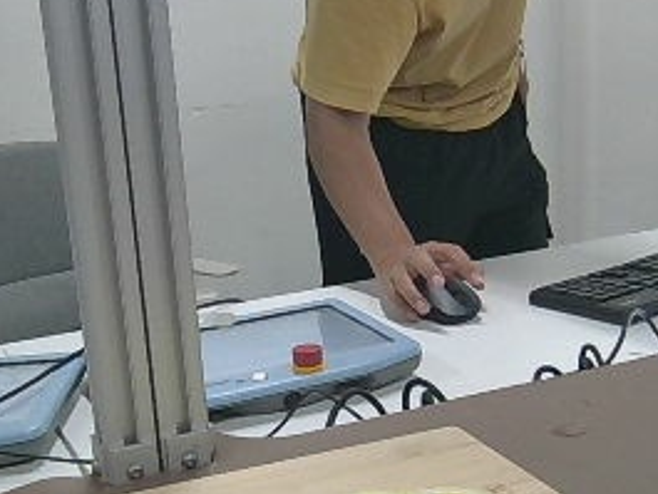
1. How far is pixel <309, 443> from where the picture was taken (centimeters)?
approx. 70 cm
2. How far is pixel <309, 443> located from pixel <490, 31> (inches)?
approx. 42 in
